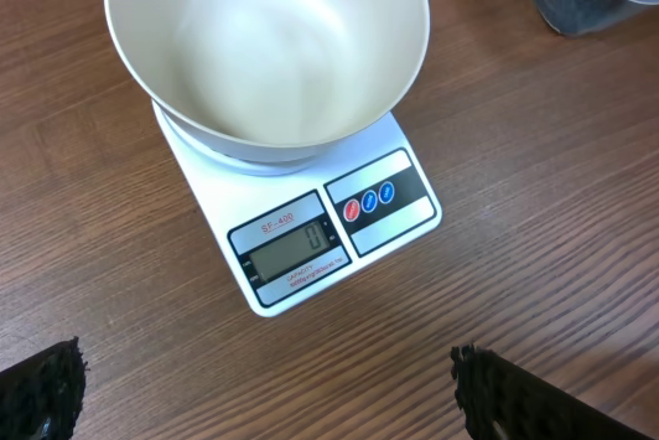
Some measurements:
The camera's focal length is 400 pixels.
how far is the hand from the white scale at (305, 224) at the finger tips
Something like 17.6 cm.

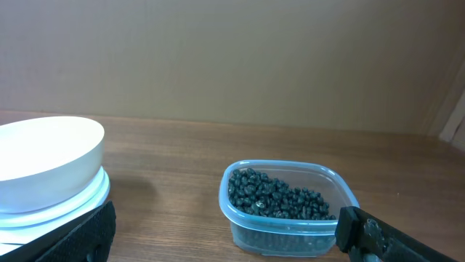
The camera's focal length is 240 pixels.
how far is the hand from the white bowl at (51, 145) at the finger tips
Something like 39.2 cm.

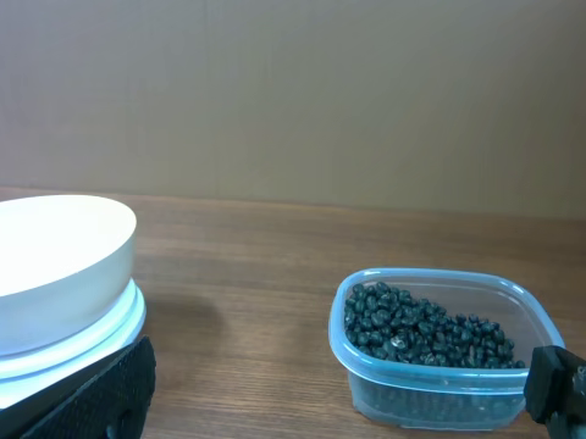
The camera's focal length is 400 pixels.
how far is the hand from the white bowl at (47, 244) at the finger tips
Something like 39.2 cm.

